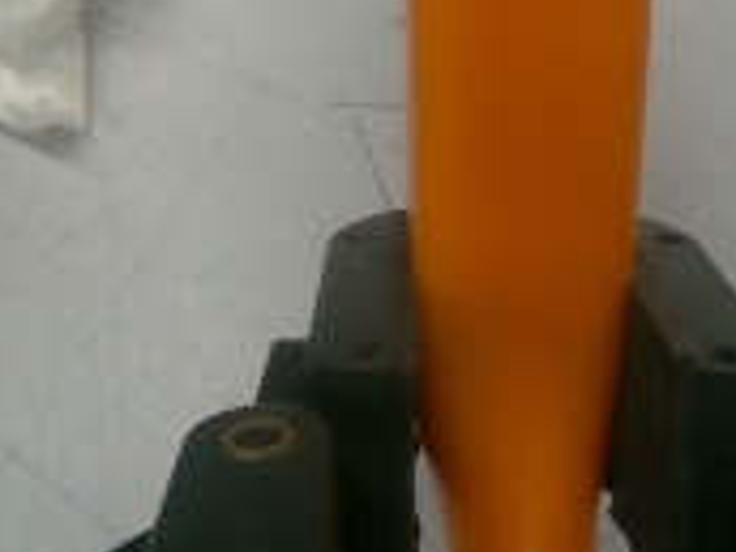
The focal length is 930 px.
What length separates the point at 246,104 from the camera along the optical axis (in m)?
0.203

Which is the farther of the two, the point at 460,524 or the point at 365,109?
the point at 365,109

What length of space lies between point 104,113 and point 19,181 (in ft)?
0.081

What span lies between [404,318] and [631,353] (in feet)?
0.072

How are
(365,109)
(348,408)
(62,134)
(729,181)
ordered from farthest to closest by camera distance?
(62,134)
(365,109)
(729,181)
(348,408)

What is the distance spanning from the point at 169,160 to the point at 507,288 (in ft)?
0.438

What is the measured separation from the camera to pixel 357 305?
8.7 cm

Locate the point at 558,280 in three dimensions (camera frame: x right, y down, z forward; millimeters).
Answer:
(18, 0, 85)

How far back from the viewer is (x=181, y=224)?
0.197m

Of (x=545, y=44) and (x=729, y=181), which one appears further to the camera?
(x=729, y=181)

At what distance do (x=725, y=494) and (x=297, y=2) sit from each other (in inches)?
6.37

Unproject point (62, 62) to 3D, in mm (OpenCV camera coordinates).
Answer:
(-73, -51, 225)

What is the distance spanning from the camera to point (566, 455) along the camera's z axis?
0.090 meters

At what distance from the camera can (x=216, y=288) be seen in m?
0.189

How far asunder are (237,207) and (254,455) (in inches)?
5.04

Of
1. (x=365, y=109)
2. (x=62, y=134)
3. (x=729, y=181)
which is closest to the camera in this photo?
(x=729, y=181)

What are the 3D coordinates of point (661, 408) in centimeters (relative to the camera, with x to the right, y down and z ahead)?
(2.5, 1.1, 7.9)

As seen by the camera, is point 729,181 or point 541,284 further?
point 729,181

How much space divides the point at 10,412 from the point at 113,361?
2.4cm

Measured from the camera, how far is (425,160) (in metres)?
0.086

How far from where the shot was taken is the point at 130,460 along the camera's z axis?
0.595ft

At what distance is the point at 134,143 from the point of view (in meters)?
0.209

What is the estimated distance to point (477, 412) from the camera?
9.0 centimetres
